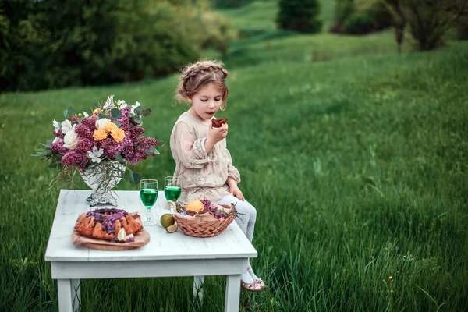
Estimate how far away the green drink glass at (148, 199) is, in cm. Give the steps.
Edges: (148, 178), (148, 225)
Actual span ≈ 26.4 cm
Apparent span = 225 - 178 = 47 px
Focal length ≈ 500 px
Depth = focal length · actual span / apparent span = 500 · 26.4 / 47 = 280.9 cm
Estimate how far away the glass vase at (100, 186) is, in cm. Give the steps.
Edges: (80, 172), (124, 172)
Actual span ≈ 27.5 cm
Apparent span = 124 - 80 = 44 px
Depth = focal length · actual span / apparent span = 500 · 27.5 / 44 = 312.5 cm
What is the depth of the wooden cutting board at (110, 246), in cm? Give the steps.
Edges: (71, 240), (150, 239)
Actual span ≈ 37.7 cm
Apparent span = √((150 - 71)² + (240 - 239)²) = 79 px
Depth = focal length · actual span / apparent span = 500 · 37.7 / 79 = 238.6 cm
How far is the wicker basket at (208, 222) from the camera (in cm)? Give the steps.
Edges: (175, 221), (236, 215)
Actual span ≈ 32.1 cm
Apparent span = √((236 - 175)² + (221 - 215)²) = 61 px
Depth = focal length · actual span / apparent span = 500 · 32.1 / 61 = 263.1 cm
